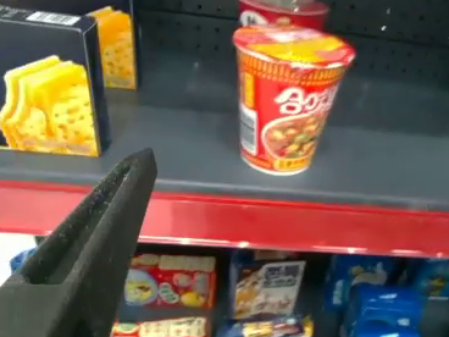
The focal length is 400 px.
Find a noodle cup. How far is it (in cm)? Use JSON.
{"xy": [294, 59], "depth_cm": 26.9}
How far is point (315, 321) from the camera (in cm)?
69.6
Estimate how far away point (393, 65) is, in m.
0.57
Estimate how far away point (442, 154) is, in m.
0.42
